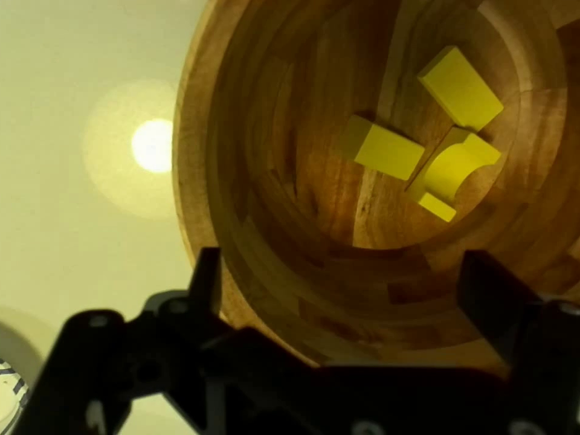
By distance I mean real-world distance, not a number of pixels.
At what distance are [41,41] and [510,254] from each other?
1.213ft

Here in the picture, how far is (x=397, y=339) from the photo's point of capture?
0.311 meters

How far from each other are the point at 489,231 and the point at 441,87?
12.0 centimetres

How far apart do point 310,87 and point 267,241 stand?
0.370 feet

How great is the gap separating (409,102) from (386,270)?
0.131 meters

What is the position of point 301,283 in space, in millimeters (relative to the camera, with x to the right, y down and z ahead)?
(7, 46, 312)

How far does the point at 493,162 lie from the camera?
33.0 cm

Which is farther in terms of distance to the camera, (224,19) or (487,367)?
(487,367)

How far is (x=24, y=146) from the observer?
31.5cm

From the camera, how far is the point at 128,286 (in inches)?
14.41

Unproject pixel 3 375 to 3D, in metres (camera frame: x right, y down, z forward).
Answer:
(-0.230, 0.127, 0.339)

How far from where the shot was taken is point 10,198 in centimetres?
32.6

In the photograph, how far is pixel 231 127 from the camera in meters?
0.268

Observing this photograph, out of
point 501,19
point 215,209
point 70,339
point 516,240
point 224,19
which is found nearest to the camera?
point 70,339

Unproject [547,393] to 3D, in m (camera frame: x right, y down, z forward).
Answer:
(0.046, 0.031, 0.083)

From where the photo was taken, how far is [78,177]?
12.94 inches

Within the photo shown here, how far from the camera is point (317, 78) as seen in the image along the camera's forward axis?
31.4 centimetres

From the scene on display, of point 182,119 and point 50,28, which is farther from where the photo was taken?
point 50,28

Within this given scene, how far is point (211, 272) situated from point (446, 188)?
25.9cm

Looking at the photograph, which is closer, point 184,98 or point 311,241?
point 184,98

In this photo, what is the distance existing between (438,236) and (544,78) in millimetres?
134

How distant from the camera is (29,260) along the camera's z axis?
345mm

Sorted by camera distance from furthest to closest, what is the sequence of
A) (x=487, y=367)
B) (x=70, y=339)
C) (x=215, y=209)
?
1. (x=487, y=367)
2. (x=215, y=209)
3. (x=70, y=339)
